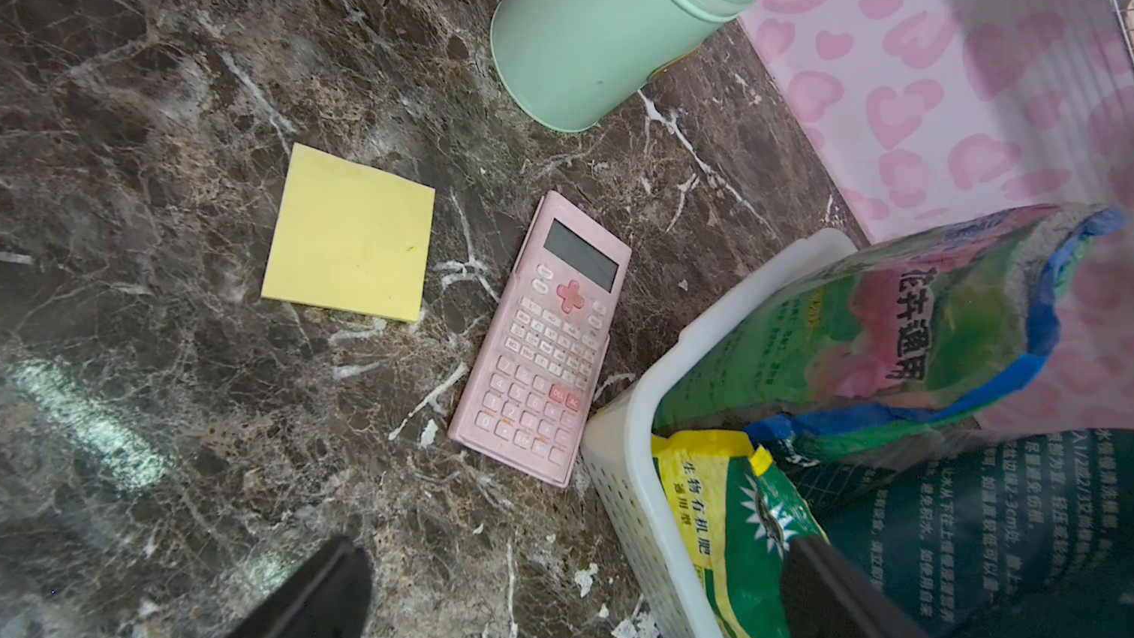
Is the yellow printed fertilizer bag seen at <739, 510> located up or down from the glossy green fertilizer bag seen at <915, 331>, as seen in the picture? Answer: Down.
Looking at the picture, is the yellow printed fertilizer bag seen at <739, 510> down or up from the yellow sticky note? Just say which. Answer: Down.
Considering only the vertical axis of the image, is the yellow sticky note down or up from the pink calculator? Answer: Up.
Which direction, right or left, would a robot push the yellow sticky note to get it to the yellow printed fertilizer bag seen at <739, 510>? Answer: Right.
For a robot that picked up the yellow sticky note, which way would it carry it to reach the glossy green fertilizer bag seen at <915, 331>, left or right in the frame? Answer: Right.
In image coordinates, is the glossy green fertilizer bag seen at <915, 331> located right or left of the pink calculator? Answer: Right.
